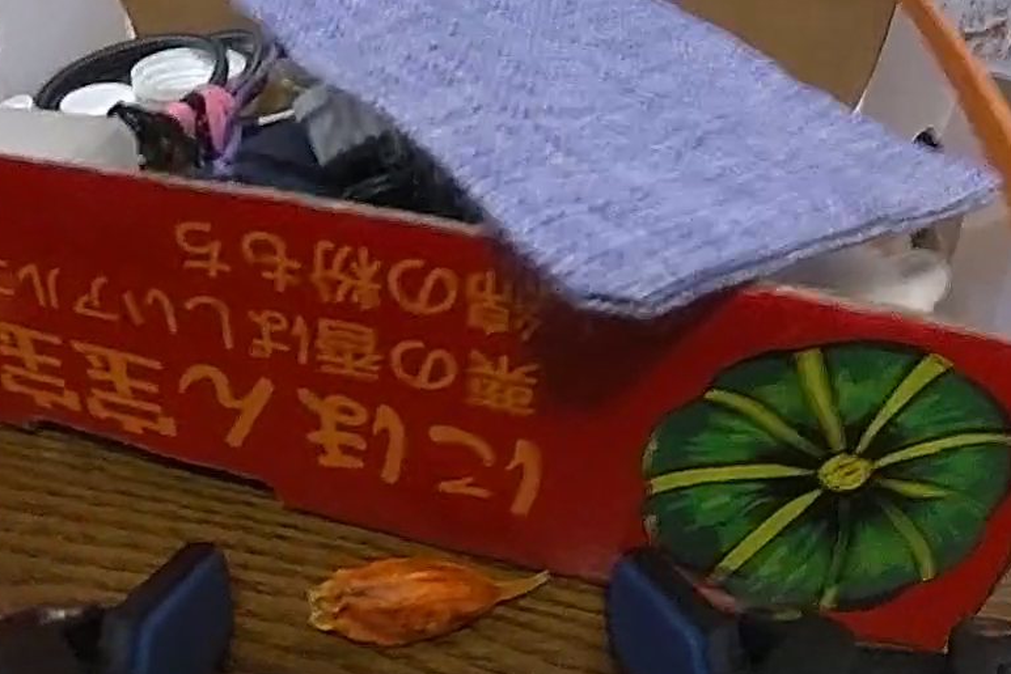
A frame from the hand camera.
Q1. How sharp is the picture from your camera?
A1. The picture is somewhat soft and grainy, though the main objects are still easy to make out.

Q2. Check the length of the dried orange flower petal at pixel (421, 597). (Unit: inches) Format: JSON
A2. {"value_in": 1.7}

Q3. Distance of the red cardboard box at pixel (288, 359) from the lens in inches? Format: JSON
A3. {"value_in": 6.3}

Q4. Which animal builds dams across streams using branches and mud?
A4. The beaver

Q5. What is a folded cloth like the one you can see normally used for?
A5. A cloth like that is normally used for wiping or drying things.

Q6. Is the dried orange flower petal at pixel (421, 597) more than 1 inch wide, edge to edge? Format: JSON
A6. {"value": false}

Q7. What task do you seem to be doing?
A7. I seem to be about to pick up the dried orange pod-like item lying between my gripper's fingers.

